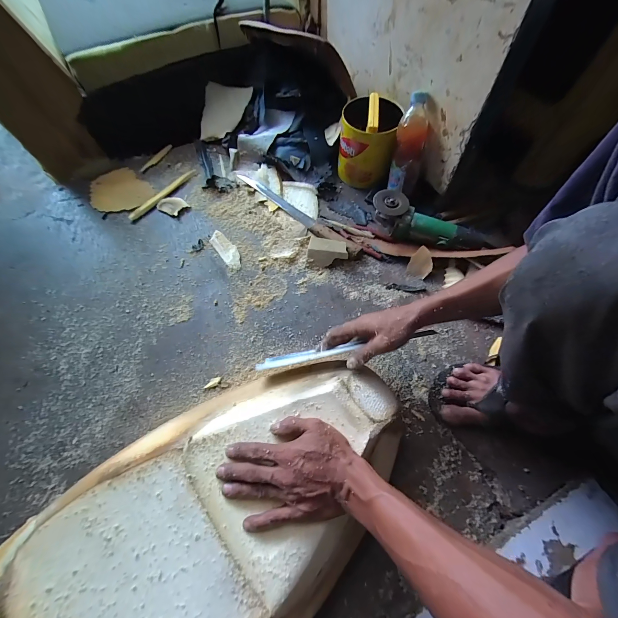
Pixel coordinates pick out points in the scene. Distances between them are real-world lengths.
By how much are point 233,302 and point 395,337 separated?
373mm

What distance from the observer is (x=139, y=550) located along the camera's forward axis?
1.070ft

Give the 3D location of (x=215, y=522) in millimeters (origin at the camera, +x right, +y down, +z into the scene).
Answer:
(-117, 268, 343)

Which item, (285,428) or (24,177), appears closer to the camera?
(285,428)

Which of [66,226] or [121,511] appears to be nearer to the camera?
[121,511]

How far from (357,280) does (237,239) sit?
31.7 centimetres

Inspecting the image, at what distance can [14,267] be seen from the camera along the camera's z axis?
0.664 metres

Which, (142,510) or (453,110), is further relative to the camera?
(453,110)

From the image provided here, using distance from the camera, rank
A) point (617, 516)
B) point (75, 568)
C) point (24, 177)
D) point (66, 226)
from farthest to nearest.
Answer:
point (24, 177) > point (66, 226) > point (617, 516) > point (75, 568)

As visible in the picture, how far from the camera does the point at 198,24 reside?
729 millimetres

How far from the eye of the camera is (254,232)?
70.1cm

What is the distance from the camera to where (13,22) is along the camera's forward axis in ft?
1.940

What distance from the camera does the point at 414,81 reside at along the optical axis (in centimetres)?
60.5

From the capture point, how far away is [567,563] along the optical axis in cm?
40.3

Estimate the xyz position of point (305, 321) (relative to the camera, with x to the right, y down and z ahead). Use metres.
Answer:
(-0.008, 0.028, 0.590)

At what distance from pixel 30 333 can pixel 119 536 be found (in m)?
0.514

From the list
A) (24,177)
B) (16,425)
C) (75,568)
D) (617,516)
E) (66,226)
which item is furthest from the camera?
(24,177)

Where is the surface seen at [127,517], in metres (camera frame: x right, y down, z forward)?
(-0.225, 0.259, 0.338)

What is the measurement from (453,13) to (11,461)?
3.651ft

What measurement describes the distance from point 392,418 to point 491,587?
0.716 feet

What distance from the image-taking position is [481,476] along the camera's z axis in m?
0.465

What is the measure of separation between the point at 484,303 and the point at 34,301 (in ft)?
2.995

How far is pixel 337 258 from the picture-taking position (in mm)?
639
